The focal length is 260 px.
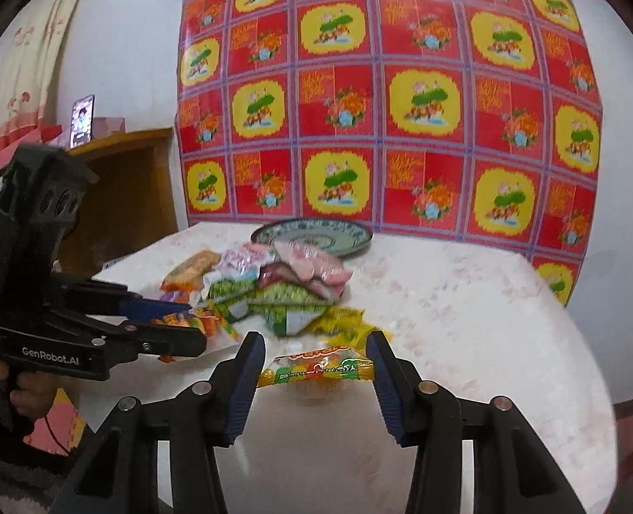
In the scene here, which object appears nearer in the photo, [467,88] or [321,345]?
[321,345]

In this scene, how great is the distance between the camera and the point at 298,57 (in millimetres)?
362

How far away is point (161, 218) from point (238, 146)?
27.0 cm

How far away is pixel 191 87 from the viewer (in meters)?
0.437

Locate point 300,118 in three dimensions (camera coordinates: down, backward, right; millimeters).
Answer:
(-240, -409, -27)

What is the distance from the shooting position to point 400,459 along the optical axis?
0.324ft

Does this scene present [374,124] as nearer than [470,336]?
No

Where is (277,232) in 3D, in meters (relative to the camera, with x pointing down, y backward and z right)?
(-0.040, -0.420, -0.063)

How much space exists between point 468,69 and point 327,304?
41.4cm

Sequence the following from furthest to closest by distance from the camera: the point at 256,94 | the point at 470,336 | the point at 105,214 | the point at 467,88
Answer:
the point at 105,214 → the point at 256,94 → the point at 467,88 → the point at 470,336

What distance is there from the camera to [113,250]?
0.680 metres

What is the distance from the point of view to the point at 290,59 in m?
0.366

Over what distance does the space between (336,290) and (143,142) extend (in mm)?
543

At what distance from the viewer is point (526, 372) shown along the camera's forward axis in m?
0.132

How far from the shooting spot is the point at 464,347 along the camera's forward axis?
0.171 m

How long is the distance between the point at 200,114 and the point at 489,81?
547 millimetres

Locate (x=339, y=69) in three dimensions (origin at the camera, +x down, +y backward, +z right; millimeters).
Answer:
(-311, -352, 37)

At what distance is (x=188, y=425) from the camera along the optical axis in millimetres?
54

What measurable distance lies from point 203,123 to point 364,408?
568mm

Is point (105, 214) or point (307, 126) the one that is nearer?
point (307, 126)

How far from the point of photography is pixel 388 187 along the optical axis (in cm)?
41.0

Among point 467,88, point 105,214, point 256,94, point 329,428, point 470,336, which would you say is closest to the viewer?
point 329,428

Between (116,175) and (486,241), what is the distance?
2.950 ft
